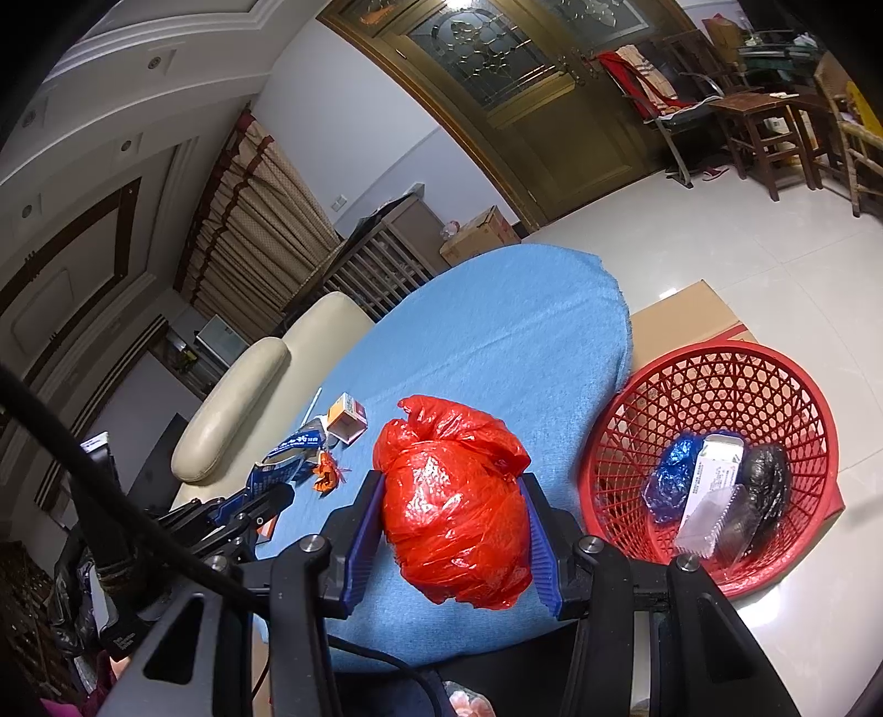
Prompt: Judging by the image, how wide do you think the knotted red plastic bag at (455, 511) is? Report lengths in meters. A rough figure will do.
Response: 0.04 m.

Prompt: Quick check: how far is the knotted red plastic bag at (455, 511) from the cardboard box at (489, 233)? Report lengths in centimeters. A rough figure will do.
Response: 234 cm.

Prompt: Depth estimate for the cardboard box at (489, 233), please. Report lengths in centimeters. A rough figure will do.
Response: 213 cm.

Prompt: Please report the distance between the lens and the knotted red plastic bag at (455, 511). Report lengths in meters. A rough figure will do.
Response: 0.09 m.

